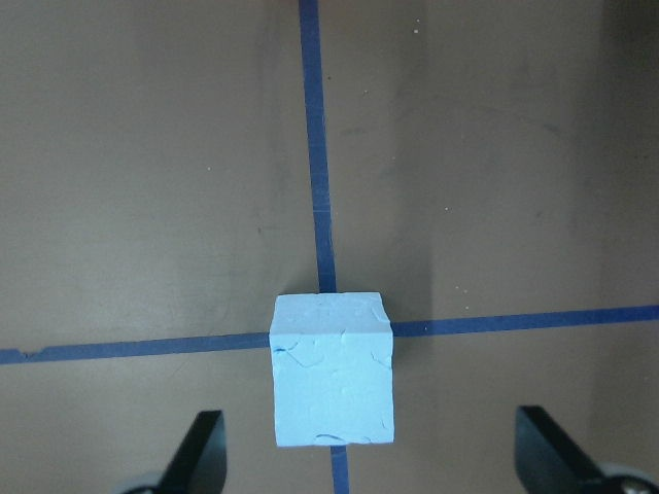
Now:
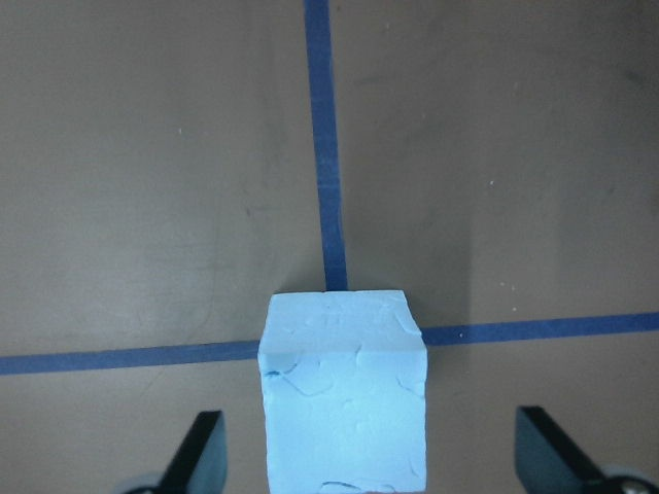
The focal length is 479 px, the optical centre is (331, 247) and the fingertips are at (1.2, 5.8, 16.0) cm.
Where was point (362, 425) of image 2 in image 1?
[346, 390]
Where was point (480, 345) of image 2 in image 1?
[441, 336]
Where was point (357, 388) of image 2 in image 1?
[342, 361]
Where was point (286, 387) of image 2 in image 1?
[290, 360]
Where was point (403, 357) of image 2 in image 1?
[375, 337]
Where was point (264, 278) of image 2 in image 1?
[271, 283]
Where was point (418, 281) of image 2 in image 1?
[391, 285]
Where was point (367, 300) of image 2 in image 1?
[351, 299]
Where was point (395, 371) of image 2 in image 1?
[370, 347]
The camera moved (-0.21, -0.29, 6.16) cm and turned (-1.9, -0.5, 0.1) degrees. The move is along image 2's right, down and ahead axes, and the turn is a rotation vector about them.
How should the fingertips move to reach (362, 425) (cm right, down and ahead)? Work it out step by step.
Match in image 1: (346, 390)
Lens distortion: small
Corrected for the turn = (346, 390) rotated by (1.9, 0.5, -0.1) degrees = (350, 373)
Disparity in y = 373 - 425 = -52 px
Pixels from centre = 373 - 247 = 126 px
Depth = (focal length · move down - pixels from centre · move ahead) / disparity = (479 · (-0.29) - 126 · 6.16) / (-52) = (-138.91 - 776.16) / (-52) = -915.07 / (-52) = 17.6 cm
Right of the camera = (x - centre x) · depth / focal length = (362 - 331) · 17.6 / 479 = 1.1 cm
Down from the camera = (y - centre y) · depth / focal length = (425 - 247) · 17.6 / 479 = 6.5 cm
Offset = (right, down, depth) - fingertips = (1.1, 6.5, 17.6) - (1.2, 5.8, 16.0) = (-0.1, 0.7, 1.6) cm
Between the fingers? maybe
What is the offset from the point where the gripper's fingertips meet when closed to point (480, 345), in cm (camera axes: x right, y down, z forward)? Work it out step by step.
Match in image 1: (441, 336)
Lens distortion: small
Corrected for the turn = (441, 336) rotated by (1.9, 0.5, -0.1) degrees = (445, 320)
Disparity in x = 445 - 480 = -35 px
Pixels from centre = 445 - 331 = 114 px
Depth = (focal length · move right - pixels from centre · move ahead) / disparity = (479 · (-0.21) - 114 · 6.16) / (-35) = (-100.59 - 702.24) / (-35) = -802.83 / (-35) = 22.9 cm
Right of the camera = (x - centre x) · depth / focal length = (480 - 331) · 22.9 / 479 = 7.1 cm
Down from the camera = (y - centre y) · depth / focal length = (345 - 247) · 22.9 / 479 = 4.7 cm
Offset = (right, down, depth) - fingertips = (7.1, 4.7, 22.9) - (1.2, 5.8, 16.0) = (5.9, -1.1, 6.9) cm
Between the fingers? no
